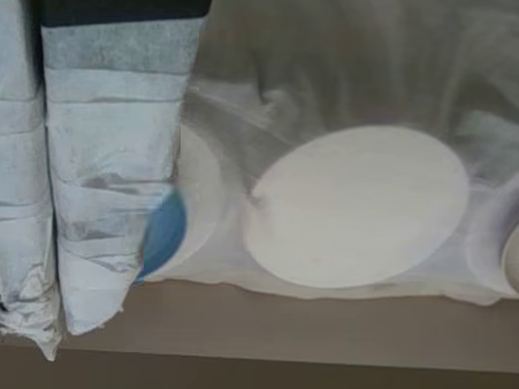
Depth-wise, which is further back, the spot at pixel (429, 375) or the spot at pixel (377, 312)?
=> The spot at pixel (377, 312).
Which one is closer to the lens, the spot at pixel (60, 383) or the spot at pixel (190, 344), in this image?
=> The spot at pixel (60, 383), by the look of it.
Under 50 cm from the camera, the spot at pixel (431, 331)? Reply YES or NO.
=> NO
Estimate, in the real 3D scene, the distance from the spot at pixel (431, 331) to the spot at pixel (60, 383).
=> Straight line: 66.2 cm.
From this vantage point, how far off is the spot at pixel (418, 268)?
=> Maybe 92.6 cm.
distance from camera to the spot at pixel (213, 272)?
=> It's roughly 89.4 cm from the lens.
